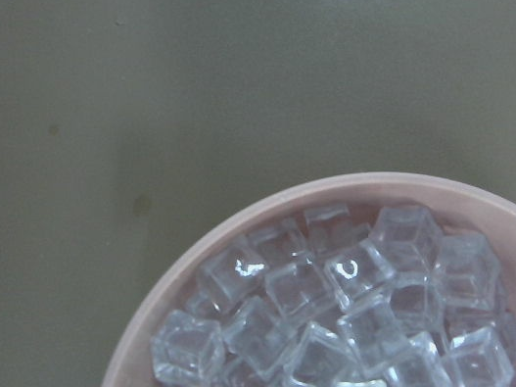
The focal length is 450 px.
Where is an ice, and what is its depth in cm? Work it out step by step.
Location: (187, 347)
Edges: (151, 348), (223, 348)
Span in pixels = 223 − 151 = 72 px
Real span ≈ 3.0 cm
Depth = focal length × real span / span in pixels = 450 × 3.0 / 72 = 18.8 cm
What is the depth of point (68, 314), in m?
0.250
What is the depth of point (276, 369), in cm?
18.9
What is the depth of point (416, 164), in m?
0.262
